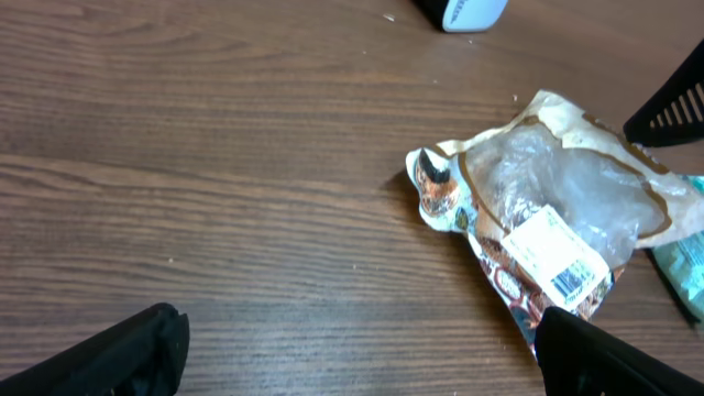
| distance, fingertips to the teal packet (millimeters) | 299 |
